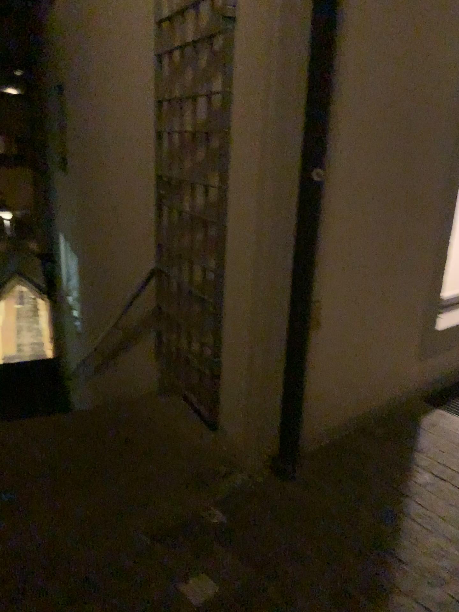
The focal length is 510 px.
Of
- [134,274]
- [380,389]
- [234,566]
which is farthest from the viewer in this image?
[134,274]

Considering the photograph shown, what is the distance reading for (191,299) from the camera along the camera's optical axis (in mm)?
2791

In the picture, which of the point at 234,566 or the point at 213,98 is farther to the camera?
the point at 213,98

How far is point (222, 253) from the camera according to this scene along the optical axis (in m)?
2.30

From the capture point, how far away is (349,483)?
2.15 metres

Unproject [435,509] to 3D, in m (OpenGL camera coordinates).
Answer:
(0.82, -0.83, -2.01)

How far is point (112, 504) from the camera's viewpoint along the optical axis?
1.95m

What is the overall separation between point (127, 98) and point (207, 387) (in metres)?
2.47

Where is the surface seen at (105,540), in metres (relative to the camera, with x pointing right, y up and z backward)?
(-0.43, -0.84, -1.77)

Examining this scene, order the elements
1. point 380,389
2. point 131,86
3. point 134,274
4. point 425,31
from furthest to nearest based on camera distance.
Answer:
point 134,274 > point 131,86 > point 380,389 > point 425,31

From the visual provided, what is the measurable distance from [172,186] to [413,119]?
137cm

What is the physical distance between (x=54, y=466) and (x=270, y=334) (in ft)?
3.52

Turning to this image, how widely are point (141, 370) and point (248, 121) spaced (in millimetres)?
2732

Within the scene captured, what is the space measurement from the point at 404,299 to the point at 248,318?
0.86m

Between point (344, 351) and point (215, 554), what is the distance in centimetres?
101

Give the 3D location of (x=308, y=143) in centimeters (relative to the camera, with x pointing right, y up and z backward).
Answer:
(27, 52, -171)

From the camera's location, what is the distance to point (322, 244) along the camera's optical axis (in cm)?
188

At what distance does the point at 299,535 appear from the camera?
1.84 m

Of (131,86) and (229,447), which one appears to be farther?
(131,86)

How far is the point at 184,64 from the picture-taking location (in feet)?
8.61

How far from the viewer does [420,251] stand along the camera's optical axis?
8.11ft

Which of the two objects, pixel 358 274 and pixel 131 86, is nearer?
pixel 358 274

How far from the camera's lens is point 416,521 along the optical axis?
6.35 feet
